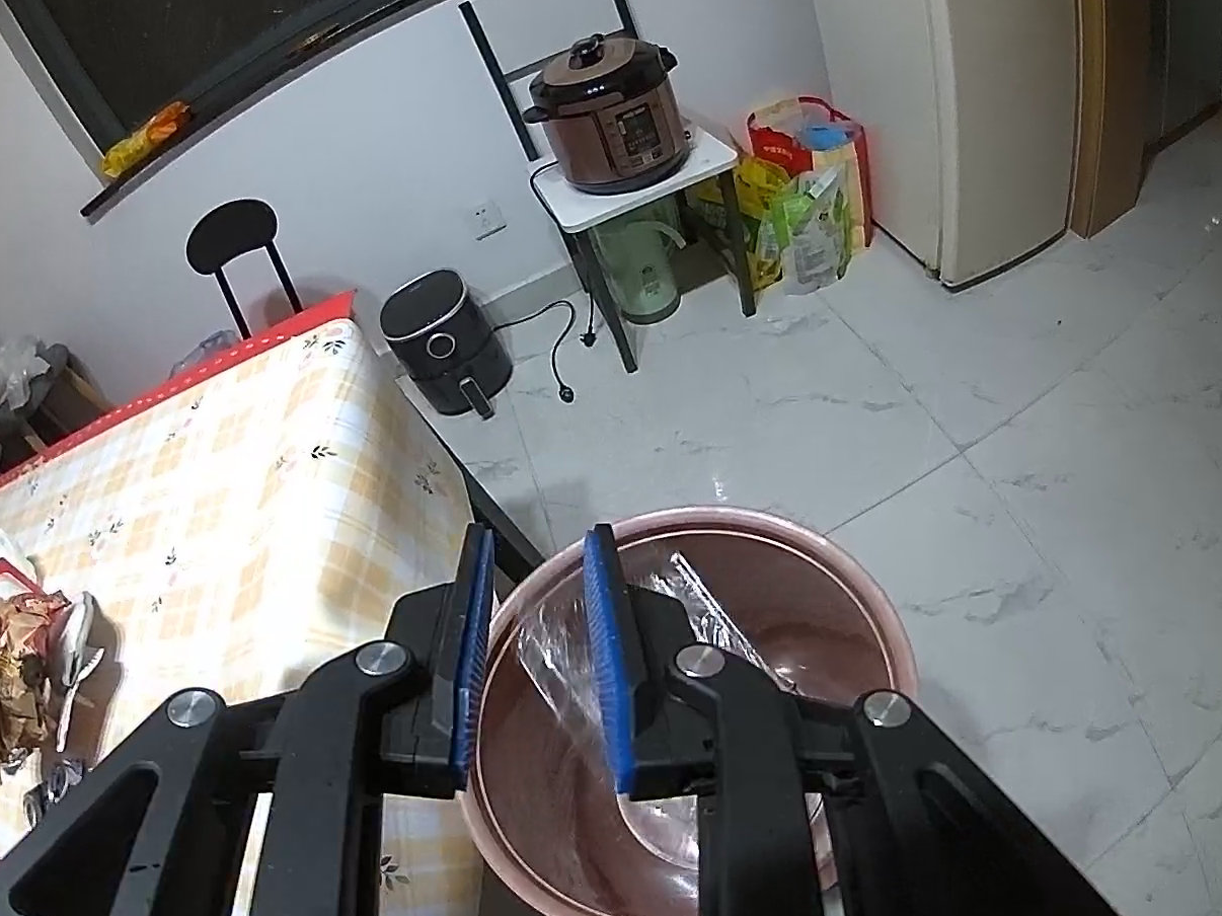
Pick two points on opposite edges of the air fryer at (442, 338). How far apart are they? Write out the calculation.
Actual size ~ 39.8 cm
Edges: (407, 283), (492, 415)
Apparent size = sqrt((492 - 407)**2 + (415 - 283)**2) = 157 px
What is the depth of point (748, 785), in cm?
5.4
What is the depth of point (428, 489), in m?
0.550
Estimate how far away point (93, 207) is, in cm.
123.0
